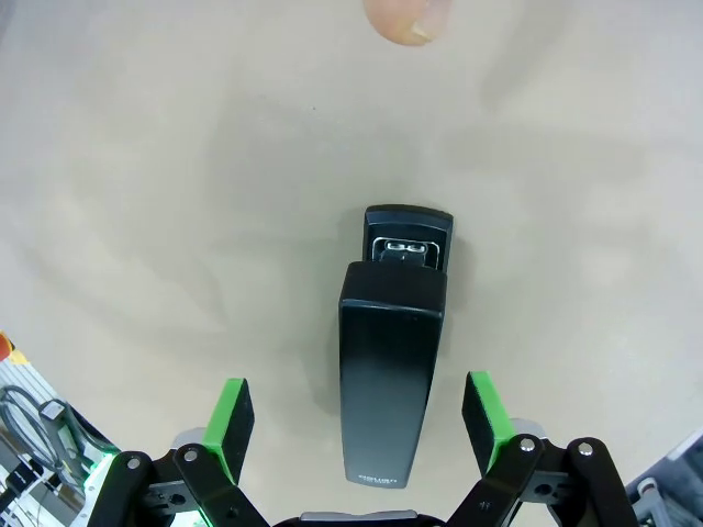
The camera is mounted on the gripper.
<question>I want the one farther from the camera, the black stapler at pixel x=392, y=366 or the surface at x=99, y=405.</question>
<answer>the surface at x=99, y=405</answer>
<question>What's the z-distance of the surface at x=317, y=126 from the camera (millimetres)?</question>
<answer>roughly 141 mm</answer>
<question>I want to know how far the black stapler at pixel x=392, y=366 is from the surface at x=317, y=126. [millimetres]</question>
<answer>roughly 89 mm</answer>
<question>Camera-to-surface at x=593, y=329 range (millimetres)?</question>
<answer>roughly 148 mm</answer>
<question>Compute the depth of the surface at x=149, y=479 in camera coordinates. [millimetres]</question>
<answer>roughly 85 mm</answer>
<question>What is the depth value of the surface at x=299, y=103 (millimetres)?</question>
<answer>roughly 139 mm</answer>
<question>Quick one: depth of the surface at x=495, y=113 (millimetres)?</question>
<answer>roughly 127 mm</answer>
